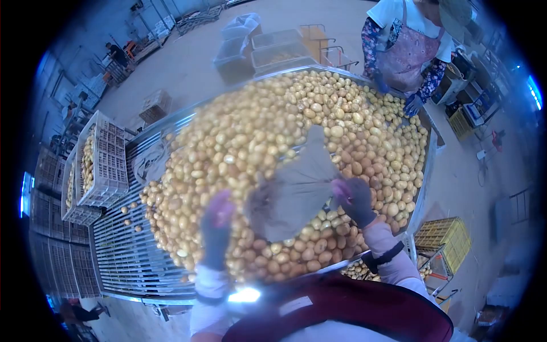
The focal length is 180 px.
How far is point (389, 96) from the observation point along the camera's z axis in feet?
2.488

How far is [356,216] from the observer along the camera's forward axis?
40.4cm

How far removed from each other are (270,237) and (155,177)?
25.45 inches

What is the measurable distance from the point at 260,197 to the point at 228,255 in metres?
0.237

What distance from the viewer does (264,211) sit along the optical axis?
57.3cm

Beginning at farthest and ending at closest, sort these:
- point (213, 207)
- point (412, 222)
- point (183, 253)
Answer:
point (183, 253) > point (412, 222) > point (213, 207)

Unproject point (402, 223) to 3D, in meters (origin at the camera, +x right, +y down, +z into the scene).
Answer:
(0.460, 0.185, 0.542)

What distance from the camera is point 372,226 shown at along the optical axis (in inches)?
14.79

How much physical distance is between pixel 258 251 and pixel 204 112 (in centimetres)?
75.1

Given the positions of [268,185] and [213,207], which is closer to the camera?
[213,207]

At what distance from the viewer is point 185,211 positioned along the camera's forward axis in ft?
1.846

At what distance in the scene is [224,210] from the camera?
331mm

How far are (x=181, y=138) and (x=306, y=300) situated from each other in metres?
0.808

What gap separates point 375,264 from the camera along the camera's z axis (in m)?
0.374

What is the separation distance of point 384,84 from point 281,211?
85.2cm

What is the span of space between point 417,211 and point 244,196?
2.207ft

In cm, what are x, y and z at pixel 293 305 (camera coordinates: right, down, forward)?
(1.9, 24.6, 26.4)

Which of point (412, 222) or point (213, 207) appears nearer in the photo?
point (213, 207)

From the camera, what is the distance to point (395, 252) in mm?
334

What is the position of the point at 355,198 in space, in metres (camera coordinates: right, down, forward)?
(0.178, 0.057, 0.401)

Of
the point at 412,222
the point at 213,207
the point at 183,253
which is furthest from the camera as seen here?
the point at 183,253

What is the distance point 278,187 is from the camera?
0.629 meters
